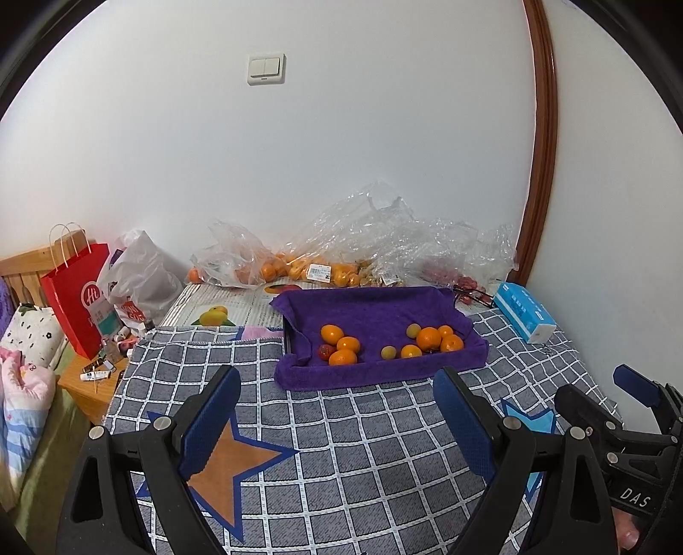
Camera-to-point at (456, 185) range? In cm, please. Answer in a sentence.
From the viewpoint of this photo, the point at (456, 185) is 60.8 centimeters away.

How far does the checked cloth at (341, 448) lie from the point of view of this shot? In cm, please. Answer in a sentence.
The camera sees the checked cloth at (341, 448) at a depth of 26.8 centimeters.

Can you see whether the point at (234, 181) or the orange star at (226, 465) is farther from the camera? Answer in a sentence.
For the point at (234, 181) versus the orange star at (226, 465), the deeper object is the point at (234, 181).

